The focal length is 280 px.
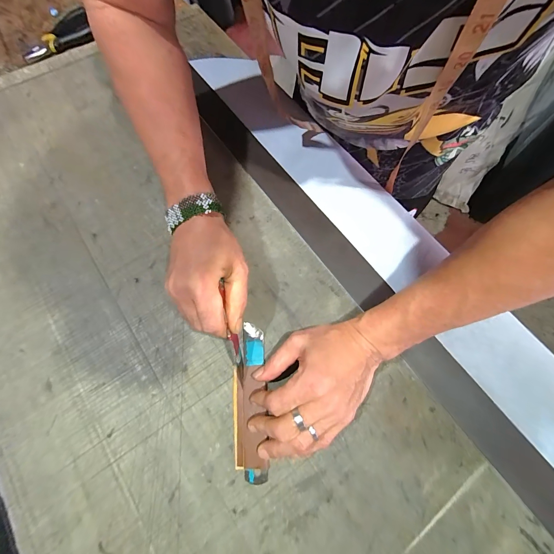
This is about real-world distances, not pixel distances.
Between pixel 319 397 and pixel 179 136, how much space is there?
0.284 m

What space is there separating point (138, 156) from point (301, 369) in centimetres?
39.1

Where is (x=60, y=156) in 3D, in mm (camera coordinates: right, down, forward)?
(-326, -181, 420)

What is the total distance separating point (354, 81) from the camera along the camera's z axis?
0.217 metres

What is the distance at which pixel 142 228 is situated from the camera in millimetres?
380

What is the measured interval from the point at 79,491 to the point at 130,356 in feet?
0.433

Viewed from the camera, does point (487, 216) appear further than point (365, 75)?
Yes

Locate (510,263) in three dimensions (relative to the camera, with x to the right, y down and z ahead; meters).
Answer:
(0.181, -0.010, 0.215)

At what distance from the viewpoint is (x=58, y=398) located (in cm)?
30.7

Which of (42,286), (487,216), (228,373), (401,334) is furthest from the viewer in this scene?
(487,216)

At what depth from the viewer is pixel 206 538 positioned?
26.5 centimetres

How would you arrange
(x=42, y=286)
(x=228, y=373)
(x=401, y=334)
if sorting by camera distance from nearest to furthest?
(x=401, y=334) < (x=228, y=373) < (x=42, y=286)

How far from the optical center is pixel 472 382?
316 millimetres

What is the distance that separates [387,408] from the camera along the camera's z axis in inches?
12.02

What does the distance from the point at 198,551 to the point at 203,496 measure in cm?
4.3

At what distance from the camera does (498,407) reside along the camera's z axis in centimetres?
30.5

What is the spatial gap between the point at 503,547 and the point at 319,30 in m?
0.474

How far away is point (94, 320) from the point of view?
0.336m

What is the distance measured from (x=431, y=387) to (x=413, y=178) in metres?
0.357

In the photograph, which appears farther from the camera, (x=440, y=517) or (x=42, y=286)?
(x=42, y=286)

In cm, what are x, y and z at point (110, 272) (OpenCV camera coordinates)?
(-21.4, -0.6, 35.6)

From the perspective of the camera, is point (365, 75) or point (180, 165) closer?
point (365, 75)

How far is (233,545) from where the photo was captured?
0.865 ft
